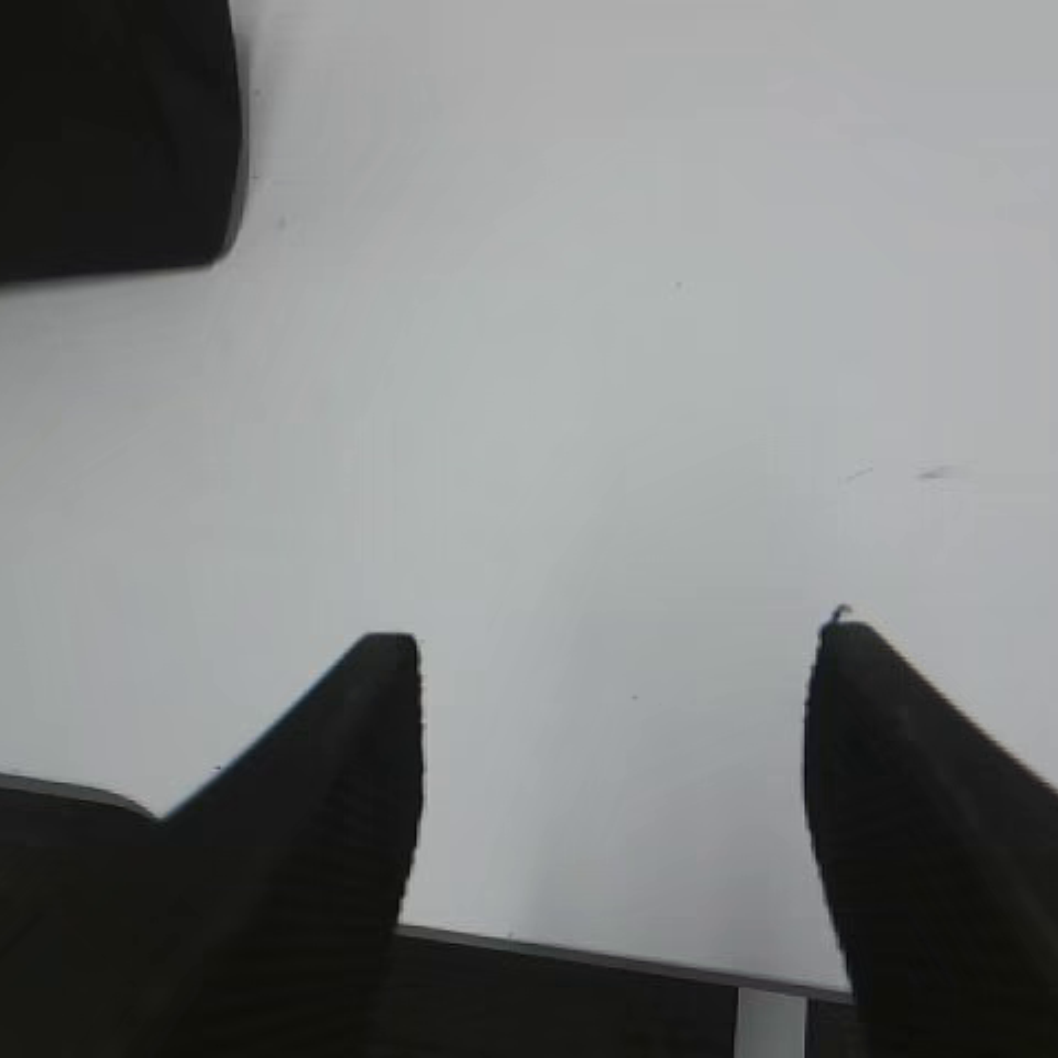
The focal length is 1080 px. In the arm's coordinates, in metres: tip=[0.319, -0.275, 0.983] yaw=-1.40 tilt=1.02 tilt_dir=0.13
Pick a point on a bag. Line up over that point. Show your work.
Bag: at (78, 133)
Spot straight below the gripper: (564, 1011)
Error right in the image ≈ -0.174 m
Error up in the image ≈ 0.270 m
Image right, in the arm's axes = (cos(yaw), sin(yaw)) = (cos(-1.40), sin(-1.40)) = (0.170, -0.985)
Image up, in the arm's axes = (-sin(yaw), cos(yaw)) = (0.985, 0.170)
Move = error right × image right + error up × image up = -0.174 × (0.170, -0.985) + 0.270 × (0.985, 0.170) = (0.236, 0.217) m
Target = tip + move = (0.319, -0.275) + (0.236, 0.217) = (0.555, -0.058) m
Distance to move = √(0.236² + 0.217²) = 0.321 m
Already lined up (within 0.02 m)? 0.321 ≥ 0.02, so no
